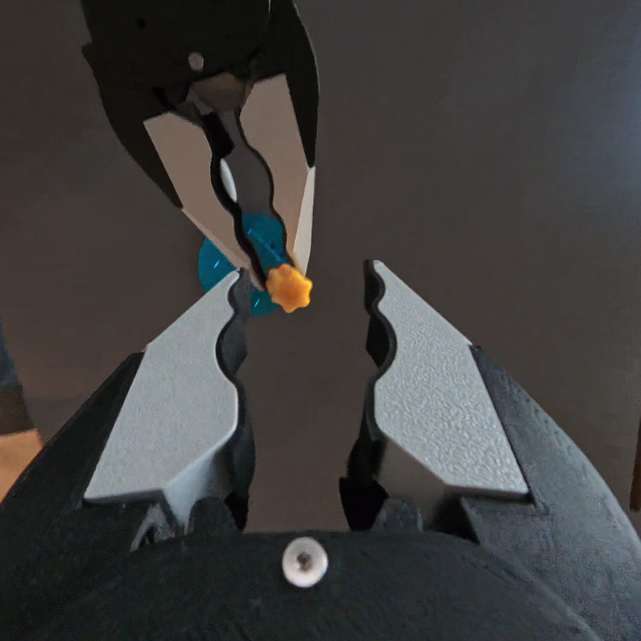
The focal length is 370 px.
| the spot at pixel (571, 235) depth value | 35 centimeters. |
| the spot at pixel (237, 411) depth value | 8 centimeters. |
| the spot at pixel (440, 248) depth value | 32 centimeters. |
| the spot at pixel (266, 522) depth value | 36 centimeters. |
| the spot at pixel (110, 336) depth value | 28 centimeters. |
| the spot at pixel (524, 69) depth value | 29 centimeters. |
